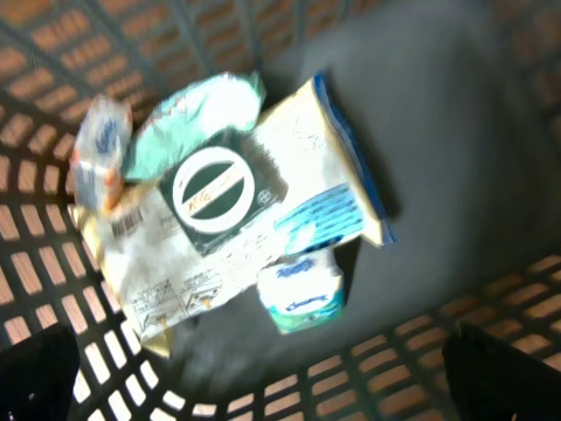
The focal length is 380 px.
| claw tip to the wipes pack at (231, 216) distance (centimeters) | 15.9 |
